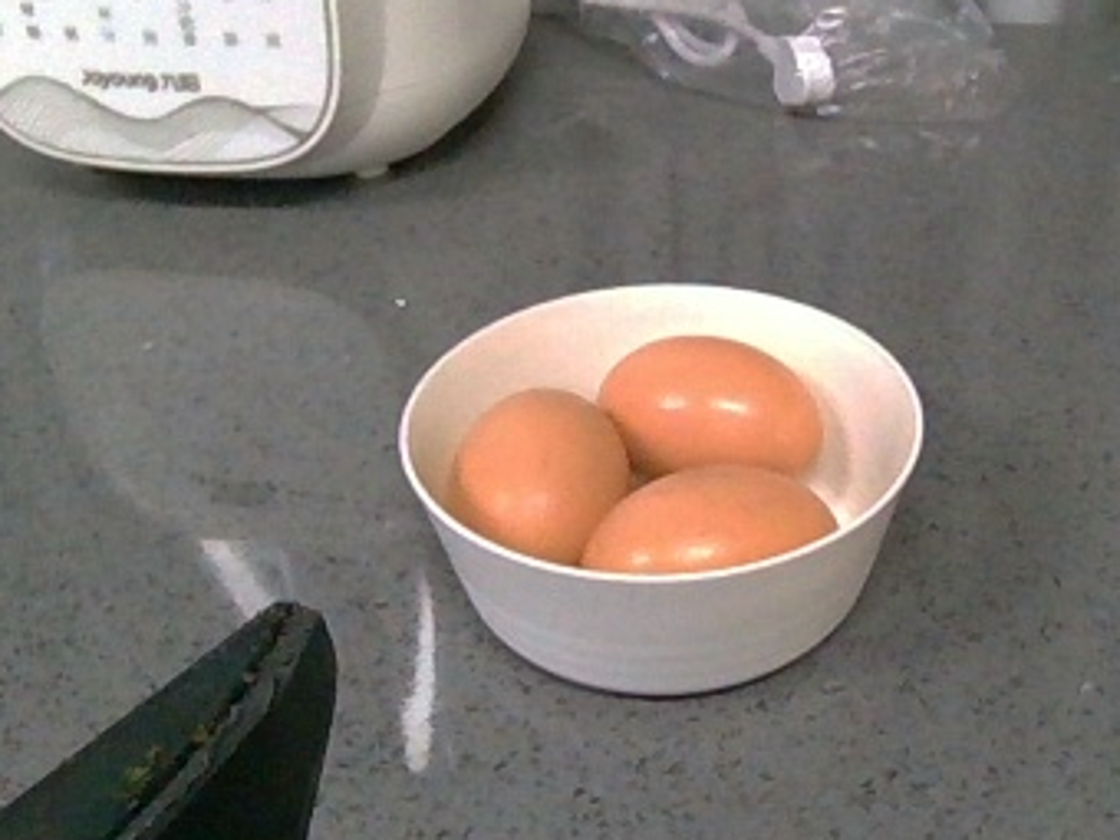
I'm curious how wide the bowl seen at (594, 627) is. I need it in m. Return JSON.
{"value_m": 0.112}
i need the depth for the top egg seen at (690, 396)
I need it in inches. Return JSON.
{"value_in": 12.7}
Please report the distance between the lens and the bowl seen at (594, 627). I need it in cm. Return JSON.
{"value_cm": 26.7}
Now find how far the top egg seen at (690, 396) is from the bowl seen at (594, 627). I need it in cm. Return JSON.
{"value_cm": 7.4}
